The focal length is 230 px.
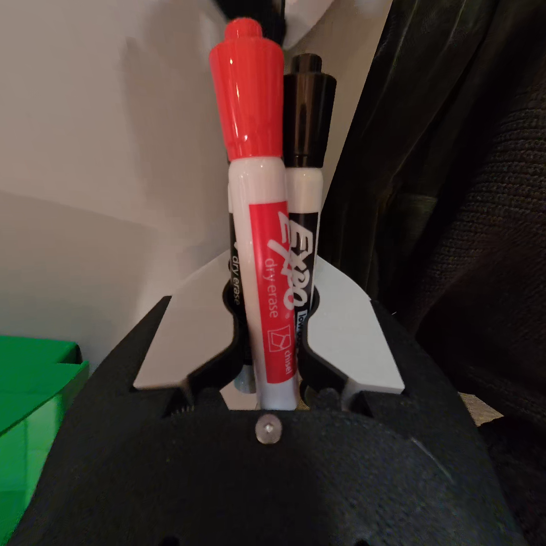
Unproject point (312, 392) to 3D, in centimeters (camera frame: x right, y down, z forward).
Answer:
(3.7, 11.2, 21.4)

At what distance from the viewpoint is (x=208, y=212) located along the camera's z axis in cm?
15.0

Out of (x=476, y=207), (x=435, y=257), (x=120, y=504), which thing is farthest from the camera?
(x=435, y=257)

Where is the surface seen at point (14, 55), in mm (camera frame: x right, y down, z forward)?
(-125, -105, 111)

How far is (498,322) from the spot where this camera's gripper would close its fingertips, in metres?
0.179

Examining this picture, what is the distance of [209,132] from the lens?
0.448ft

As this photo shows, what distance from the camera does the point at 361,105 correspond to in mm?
200

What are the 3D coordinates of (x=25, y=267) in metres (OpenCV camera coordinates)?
(-0.149, -0.003, 0.138)

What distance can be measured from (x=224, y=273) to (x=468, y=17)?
0.295 meters

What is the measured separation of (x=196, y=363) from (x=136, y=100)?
0.144 metres

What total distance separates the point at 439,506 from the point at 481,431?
225 mm

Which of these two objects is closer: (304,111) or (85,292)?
(304,111)

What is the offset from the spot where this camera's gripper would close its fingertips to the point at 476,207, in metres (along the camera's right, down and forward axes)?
(0.140, -0.036, 0.012)

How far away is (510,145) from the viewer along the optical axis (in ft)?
0.475

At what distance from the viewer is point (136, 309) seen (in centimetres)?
15.9

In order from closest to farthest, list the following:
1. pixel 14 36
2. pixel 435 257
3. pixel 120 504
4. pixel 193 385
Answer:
pixel 120 504
pixel 193 385
pixel 14 36
pixel 435 257

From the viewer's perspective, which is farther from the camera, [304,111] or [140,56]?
[140,56]

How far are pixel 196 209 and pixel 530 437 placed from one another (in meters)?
0.290

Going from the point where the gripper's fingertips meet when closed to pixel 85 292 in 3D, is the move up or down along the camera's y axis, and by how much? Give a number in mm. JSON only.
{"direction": "down", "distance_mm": 21}

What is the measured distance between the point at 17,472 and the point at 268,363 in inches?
9.51

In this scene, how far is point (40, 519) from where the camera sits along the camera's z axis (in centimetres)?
4.1

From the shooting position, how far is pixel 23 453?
0.170 metres

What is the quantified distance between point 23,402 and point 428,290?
0.261m

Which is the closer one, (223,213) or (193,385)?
(193,385)

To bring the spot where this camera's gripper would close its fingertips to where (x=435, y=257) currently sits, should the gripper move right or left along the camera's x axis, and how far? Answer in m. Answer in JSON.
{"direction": "right", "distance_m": 0.130}

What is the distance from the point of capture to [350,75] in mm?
143

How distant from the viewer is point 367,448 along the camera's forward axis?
0.047m
